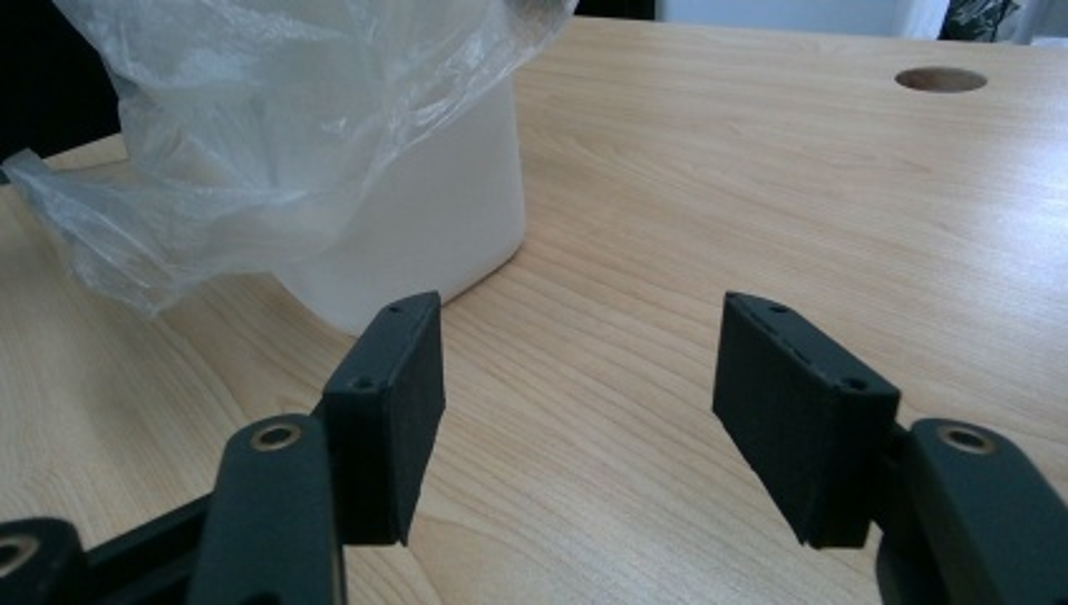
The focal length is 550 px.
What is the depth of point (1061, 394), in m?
0.16
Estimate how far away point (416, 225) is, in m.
0.20
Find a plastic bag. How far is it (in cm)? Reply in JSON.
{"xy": [283, 94], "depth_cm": 15.4}
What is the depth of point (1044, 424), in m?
0.16
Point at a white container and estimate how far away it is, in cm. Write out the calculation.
Pixel: (434, 228)
Edges: (312, 309), (517, 162)
Size in the image = √((517 − 312)² + (309 − 162)²) = 252 px
True size ≈ 10.2 cm
Distance = focal length × true size ÷ size in the image = 550 × 10.2 ÷ 252 = 22.3 cm
